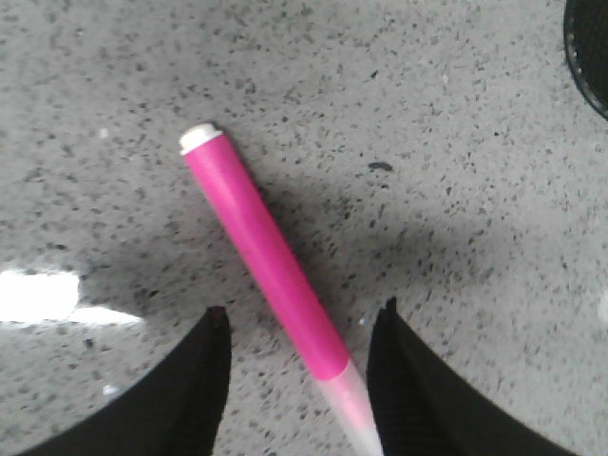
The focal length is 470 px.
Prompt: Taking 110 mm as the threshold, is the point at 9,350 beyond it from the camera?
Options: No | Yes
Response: Yes

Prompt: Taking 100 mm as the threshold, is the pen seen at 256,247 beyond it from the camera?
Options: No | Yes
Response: Yes

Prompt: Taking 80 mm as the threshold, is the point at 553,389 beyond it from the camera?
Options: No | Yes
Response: Yes

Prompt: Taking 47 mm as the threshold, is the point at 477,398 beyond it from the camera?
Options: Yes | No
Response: Yes

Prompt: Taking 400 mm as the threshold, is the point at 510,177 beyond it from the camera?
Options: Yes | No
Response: No

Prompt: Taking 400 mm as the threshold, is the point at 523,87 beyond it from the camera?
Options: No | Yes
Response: No

